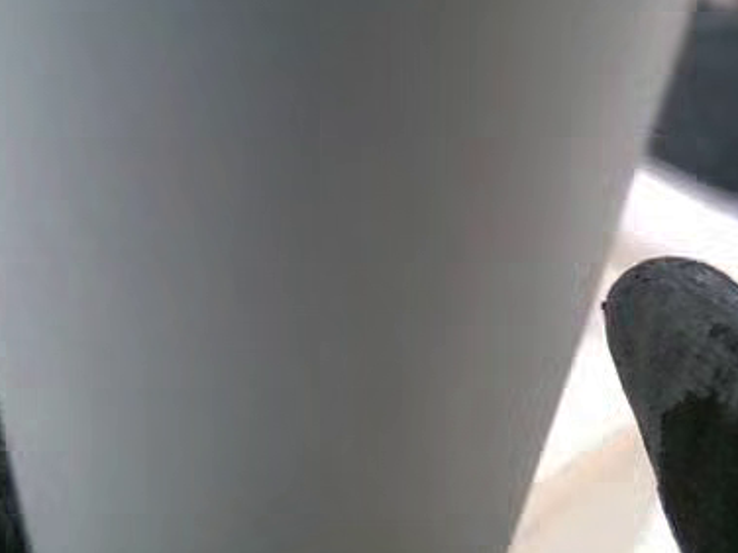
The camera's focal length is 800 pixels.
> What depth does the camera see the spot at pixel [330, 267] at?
5 cm, roughly.
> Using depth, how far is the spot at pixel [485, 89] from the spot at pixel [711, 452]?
They're about 5 cm apart.
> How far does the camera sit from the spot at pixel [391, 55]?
4 cm or so.
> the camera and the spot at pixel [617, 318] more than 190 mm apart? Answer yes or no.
no
